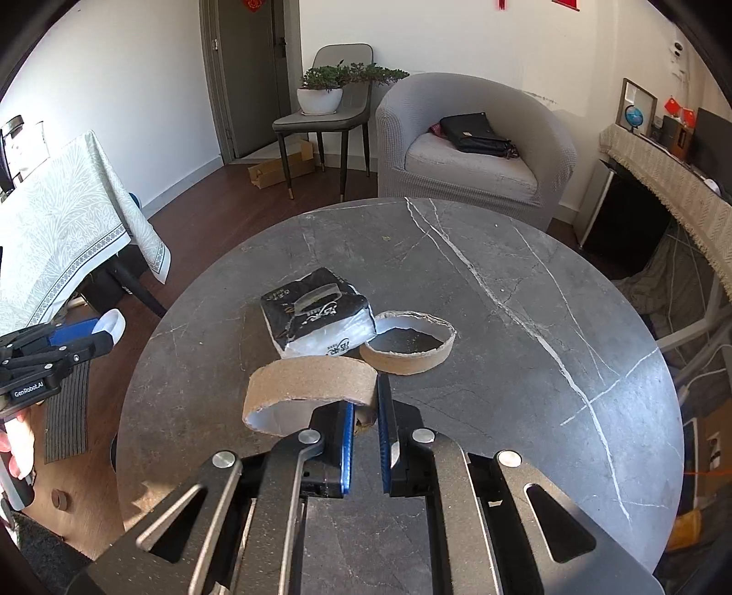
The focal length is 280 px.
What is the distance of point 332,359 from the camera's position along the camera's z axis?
0.376ft

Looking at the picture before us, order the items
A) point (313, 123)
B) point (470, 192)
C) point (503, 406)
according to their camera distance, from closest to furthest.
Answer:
point (503, 406)
point (470, 192)
point (313, 123)

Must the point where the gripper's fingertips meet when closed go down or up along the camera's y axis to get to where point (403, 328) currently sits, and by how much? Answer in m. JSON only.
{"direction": "up", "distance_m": 0.023}

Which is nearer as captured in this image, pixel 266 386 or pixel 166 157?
pixel 266 386

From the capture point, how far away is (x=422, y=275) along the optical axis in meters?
0.23

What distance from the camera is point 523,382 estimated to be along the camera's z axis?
0.16 metres

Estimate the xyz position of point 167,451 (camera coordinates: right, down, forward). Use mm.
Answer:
(-127, 92, 130)

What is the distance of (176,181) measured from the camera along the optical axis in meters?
1.57

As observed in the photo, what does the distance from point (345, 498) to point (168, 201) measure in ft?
7.25

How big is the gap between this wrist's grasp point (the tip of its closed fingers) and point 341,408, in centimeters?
3.8

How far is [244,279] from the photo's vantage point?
0.23m

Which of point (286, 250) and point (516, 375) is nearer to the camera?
point (516, 375)

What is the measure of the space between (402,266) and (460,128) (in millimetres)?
1070

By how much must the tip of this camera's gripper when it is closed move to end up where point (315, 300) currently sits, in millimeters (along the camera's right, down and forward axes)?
(-29, -41, 31)

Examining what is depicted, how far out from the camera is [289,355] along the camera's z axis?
139 millimetres

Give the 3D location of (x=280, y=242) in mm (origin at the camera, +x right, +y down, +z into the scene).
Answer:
(-83, -65, 261)

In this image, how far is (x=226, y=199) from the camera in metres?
1.46

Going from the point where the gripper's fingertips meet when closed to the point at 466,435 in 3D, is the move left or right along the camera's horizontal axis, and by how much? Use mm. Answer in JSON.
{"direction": "right", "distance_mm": 57}

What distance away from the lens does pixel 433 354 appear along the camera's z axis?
15.9cm

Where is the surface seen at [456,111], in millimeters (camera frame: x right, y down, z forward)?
(426, -921, 1027)

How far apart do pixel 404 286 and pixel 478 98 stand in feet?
4.31

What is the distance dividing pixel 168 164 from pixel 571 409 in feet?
7.54

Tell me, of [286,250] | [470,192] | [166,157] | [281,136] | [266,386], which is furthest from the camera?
[166,157]

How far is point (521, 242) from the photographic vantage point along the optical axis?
263mm

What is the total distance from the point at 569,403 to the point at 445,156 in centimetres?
93.1

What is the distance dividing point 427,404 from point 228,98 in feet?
8.11
